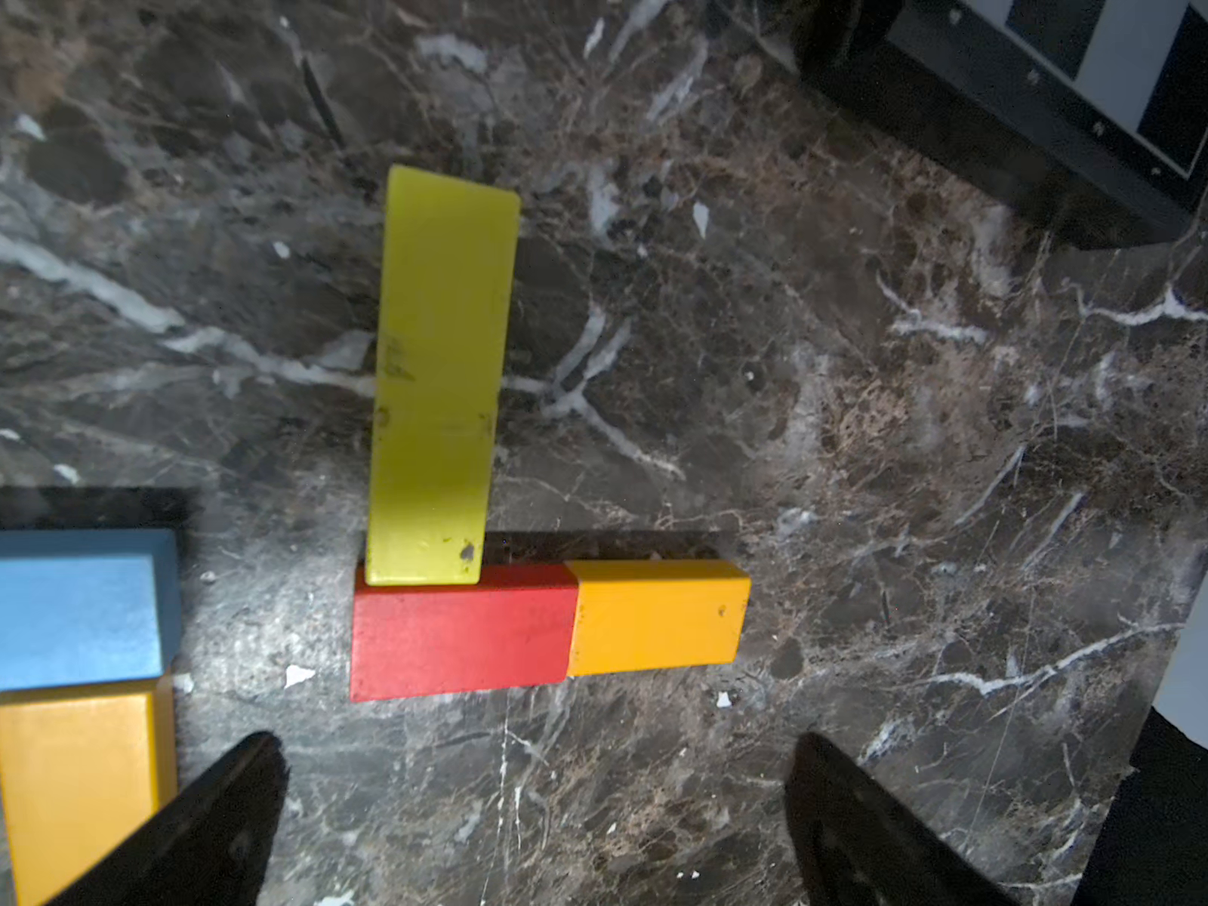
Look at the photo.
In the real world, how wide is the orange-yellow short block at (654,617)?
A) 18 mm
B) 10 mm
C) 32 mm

C

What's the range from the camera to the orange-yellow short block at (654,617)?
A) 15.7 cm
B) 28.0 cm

A

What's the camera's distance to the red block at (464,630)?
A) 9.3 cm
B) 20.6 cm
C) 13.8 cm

C

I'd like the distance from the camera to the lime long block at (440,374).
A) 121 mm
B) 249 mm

A

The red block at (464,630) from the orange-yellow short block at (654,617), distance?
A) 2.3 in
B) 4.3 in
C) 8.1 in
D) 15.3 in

A

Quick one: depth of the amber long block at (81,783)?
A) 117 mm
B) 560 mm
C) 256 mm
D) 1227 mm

A

